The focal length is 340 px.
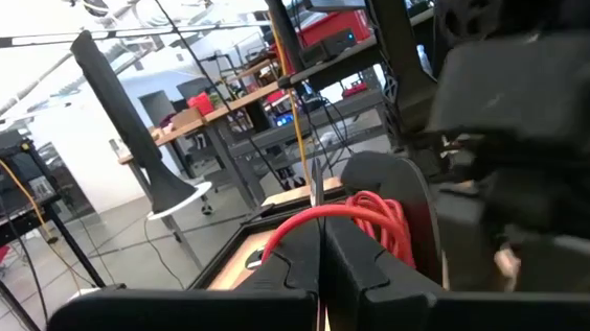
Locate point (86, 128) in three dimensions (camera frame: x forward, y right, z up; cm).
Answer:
(511.6, -321.1, 56.3)

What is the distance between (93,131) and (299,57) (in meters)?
5.25

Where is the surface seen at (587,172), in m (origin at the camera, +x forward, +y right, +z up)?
(0.121, 0.104, -0.003)

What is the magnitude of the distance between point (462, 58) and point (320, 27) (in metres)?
1.50

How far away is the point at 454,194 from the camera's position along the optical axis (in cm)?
15.8

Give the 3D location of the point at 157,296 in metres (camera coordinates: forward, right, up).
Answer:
(0.033, -0.014, -0.013)

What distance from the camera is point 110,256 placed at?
376.4 cm

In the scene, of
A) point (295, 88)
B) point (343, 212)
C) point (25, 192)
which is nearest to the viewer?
point (343, 212)

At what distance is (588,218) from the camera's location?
12.8 cm

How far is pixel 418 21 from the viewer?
78.9 centimetres

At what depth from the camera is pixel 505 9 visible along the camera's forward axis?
0.17 m

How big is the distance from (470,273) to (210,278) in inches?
19.24

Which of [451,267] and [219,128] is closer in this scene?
[451,267]

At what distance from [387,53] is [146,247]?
11.776ft

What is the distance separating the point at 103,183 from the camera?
528.1 cm

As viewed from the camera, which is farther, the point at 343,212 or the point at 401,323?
the point at 343,212

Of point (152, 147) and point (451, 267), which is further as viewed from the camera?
point (152, 147)

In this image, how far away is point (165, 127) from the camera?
107.04 inches

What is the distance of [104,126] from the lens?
5180 millimetres

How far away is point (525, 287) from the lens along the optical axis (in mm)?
130

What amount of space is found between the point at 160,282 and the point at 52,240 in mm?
779

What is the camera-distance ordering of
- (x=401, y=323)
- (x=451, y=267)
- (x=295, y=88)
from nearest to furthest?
(x=401, y=323) → (x=451, y=267) → (x=295, y=88)

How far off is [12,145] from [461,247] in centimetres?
271.5
